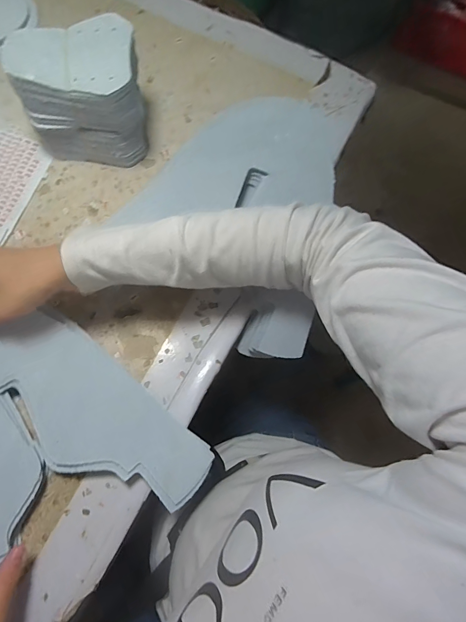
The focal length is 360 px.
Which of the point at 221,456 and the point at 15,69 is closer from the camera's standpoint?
the point at 15,69

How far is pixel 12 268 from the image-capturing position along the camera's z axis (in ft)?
0.909

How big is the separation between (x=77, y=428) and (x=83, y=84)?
0.313m

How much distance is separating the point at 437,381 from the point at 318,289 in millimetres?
106

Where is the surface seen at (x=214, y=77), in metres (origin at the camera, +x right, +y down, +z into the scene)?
(-0.029, -0.296, 0.476)

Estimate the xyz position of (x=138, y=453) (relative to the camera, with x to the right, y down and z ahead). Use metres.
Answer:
(-0.088, 0.129, 0.316)

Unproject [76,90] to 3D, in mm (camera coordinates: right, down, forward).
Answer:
(-145, -200, 321)

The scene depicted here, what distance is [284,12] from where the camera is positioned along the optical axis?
1.656 meters

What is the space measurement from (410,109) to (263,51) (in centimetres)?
132.1

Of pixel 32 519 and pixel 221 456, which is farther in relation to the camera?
pixel 221 456

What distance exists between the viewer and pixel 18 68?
31.3cm

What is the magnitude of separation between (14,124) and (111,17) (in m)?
0.179

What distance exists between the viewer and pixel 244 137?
422mm

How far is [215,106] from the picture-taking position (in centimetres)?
46.3

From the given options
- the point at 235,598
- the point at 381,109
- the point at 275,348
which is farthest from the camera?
the point at 381,109

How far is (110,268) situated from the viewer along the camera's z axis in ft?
0.935

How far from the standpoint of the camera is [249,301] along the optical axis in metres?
0.389

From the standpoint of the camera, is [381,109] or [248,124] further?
[381,109]

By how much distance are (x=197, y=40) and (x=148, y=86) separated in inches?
3.80

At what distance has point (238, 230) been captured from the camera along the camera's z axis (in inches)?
11.62

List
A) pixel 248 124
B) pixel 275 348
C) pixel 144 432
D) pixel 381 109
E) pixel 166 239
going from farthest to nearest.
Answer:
pixel 381 109
pixel 248 124
pixel 275 348
pixel 144 432
pixel 166 239

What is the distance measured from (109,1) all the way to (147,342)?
0.481 metres

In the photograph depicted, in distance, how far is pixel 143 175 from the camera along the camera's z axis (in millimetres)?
427
